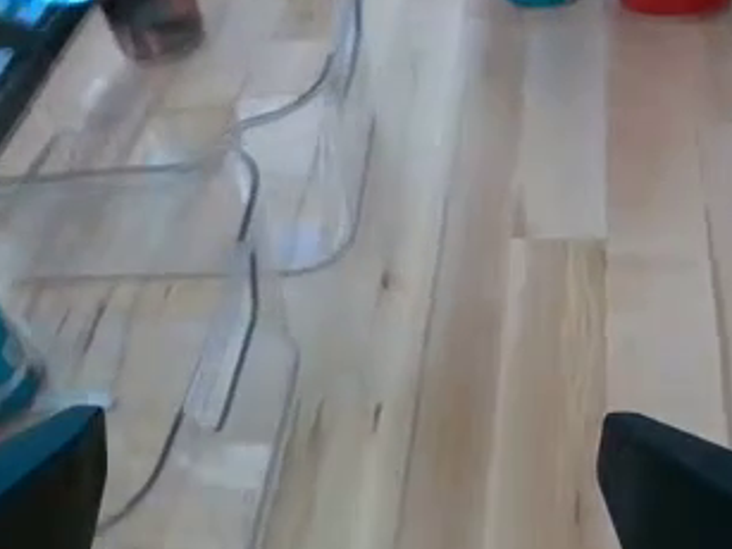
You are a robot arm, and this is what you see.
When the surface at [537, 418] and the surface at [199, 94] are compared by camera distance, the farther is the surface at [199, 94].
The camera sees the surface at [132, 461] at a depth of 346 mm.
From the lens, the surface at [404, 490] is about 315 mm away.
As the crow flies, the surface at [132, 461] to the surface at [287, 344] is 92 mm.
